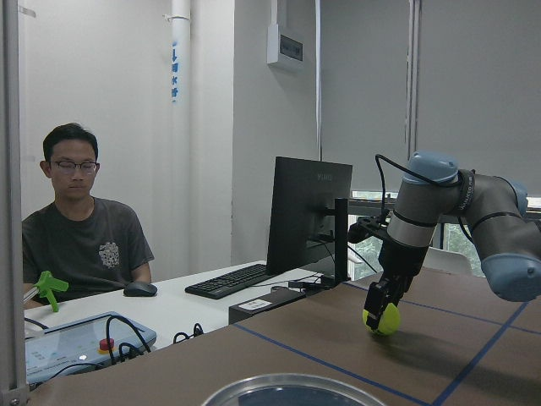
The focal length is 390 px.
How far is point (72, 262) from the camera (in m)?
1.425
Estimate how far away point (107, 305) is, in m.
1.164
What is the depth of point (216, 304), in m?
1.197
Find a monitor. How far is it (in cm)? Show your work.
Location: (310, 190)
Edge pixels: (307, 264), (316, 160)
Size in the image = sqrt((316 - 307)**2 + (264 - 160)**2) = 104 px
Real size ~ 31.4 cm
Depth = focal length * real size / size in the image = 390 * 31.4 / 104 = 117.8 cm
